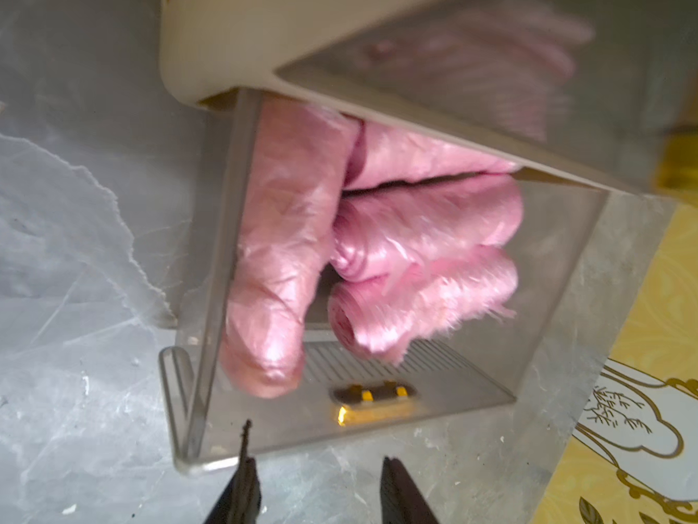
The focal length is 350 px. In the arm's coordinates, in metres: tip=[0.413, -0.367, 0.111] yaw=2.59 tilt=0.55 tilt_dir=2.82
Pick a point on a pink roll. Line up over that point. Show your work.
Pink roll: at (384, 313)
Spot straight below the gripper: (255, 386)
Error right in the picture ≈ 0.060 m
Error up in the picture ≈ 0.015 m
Picture right, in the arm's axes = (cos(yaw), sin(yaw)) = (cos(2.59), sin(2.59)) = (-0.852, 0.524)
Picture up, in the arm's axes = (-sin(yaw), cos(yaw)) = (-0.524, -0.852)
Move = error right * picture right + error up * picture up = 0.060 * (-0.852, 0.524) + 0.015 * (-0.524, -0.852) = (-0.059, 0.019) m
Target = tip + move = (0.413, -0.367) + (-0.059, 0.019) = (0.354, -0.348) m
Distance to move = sqrt((-0.059)^2 + 0.019^2) = 0.062 m
Lined up before moving (within 0.02 m)? 0.062 >= 0.02, so no
